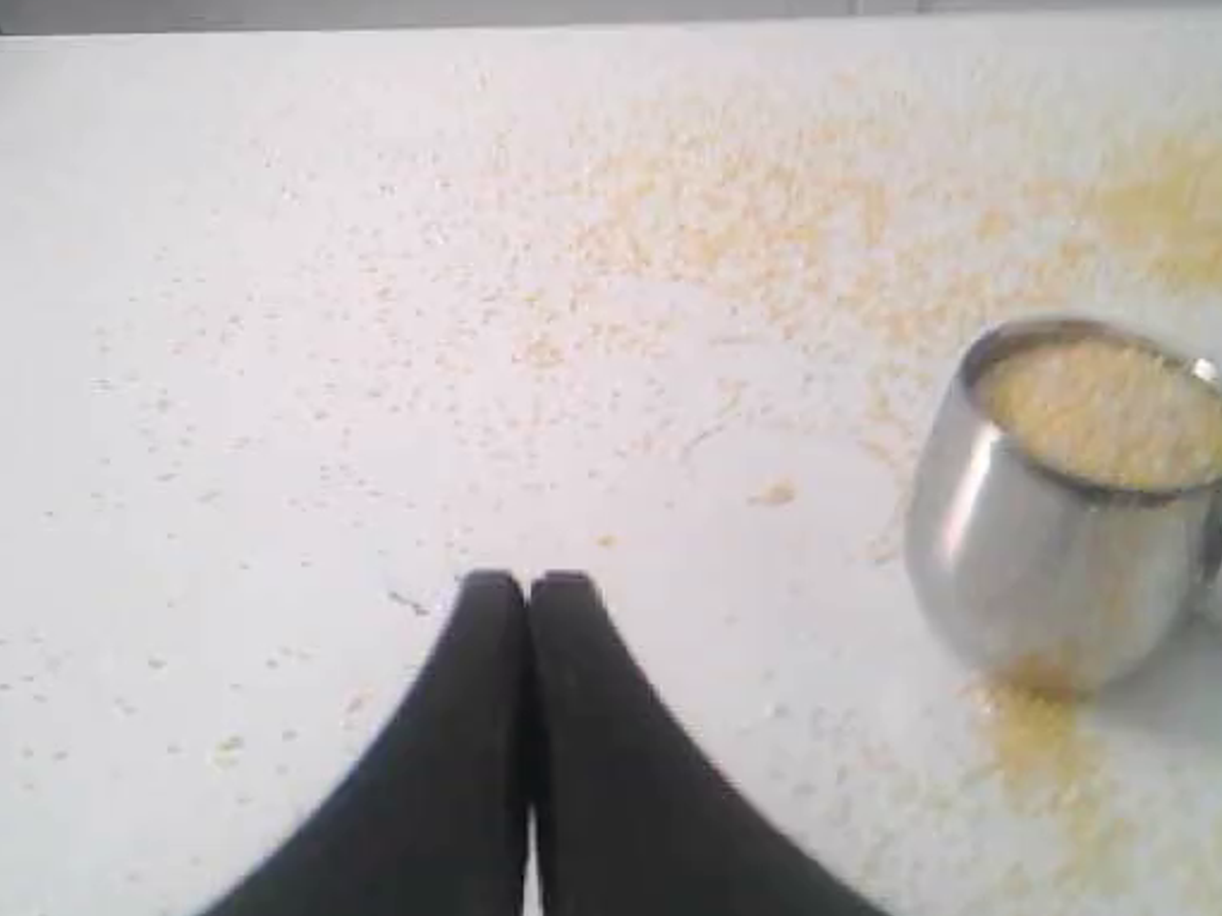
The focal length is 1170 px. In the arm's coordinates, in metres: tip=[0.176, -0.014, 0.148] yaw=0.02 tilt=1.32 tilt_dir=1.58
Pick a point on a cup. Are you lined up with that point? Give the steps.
Cup: pixel (1067, 515)
Spot straight below the gripper: below the picture
Gap right in the picture ≈ 0.134 m
Gap up in the picture ≈ 0.125 m
Picture right, in the arm's axes = (cos(yaw), sin(yaw)) = (cos(0.02), sin(0.02)) = (1.000, 0.020)
Picture up, in the arm's axes = (-sin(yaw), cos(yaw)) = (-0.020, 1.000)
Move = gap right · picture right + gap up · picture up = 0.134 · (1.000, 0.020) + 0.125 · (-0.020, 1.000) = (0.132, 0.128) m
Target = tip + move = (0.176, -0.014) + (0.132, 0.128) = (0.308, 0.114) m
Distance to move = √(0.132² + 0.128²) = 0.184 m
Lined up (within 0.02 m)? 0.184 ≥ 0.02, so no
